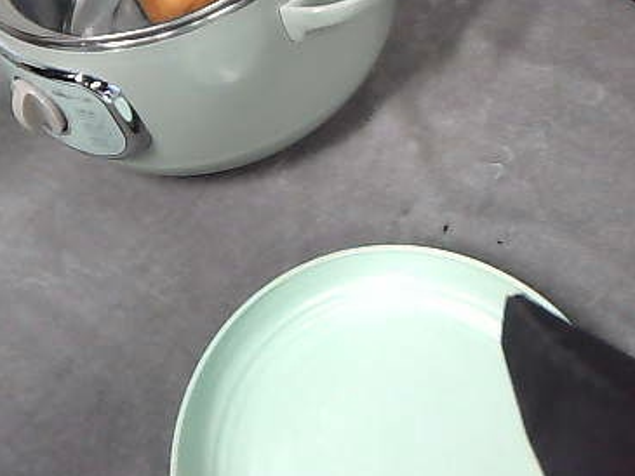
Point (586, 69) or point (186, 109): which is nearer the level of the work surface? point (586, 69)
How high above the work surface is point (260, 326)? about 0.019 m
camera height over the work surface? about 0.386 m
